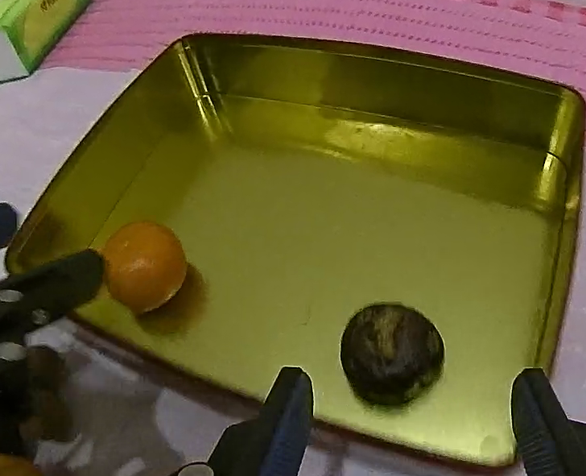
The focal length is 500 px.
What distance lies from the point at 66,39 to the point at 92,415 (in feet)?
1.266

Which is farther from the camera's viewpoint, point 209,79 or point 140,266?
point 209,79

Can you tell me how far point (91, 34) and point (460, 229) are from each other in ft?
1.310

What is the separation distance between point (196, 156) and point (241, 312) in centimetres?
10.9

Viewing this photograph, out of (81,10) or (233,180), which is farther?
(81,10)

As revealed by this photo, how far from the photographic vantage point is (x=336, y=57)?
0.826ft

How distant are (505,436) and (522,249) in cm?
8.8

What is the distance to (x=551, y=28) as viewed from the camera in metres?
0.299

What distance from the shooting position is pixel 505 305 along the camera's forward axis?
197 mm

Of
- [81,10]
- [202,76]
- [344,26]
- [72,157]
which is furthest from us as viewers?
[81,10]

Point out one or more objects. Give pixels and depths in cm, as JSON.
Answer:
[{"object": "orange mandarin", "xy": [145, 264], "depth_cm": 21.4}, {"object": "dark wrinkled fruit", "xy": [392, 353], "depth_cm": 17.0}, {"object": "green tissue box", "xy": [24, 21], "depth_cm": 39.0}, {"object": "gold square tin tray", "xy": [382, 93], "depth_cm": 25.9}]

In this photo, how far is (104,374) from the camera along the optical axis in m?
0.220

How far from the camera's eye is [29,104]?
0.383 m

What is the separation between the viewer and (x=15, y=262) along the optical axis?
21.2cm

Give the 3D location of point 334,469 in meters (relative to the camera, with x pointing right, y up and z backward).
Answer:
(0.013, -0.087, -0.175)

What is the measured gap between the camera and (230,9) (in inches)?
15.30

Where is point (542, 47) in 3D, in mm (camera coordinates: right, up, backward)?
(162, 133, -290)

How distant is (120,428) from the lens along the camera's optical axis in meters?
0.203
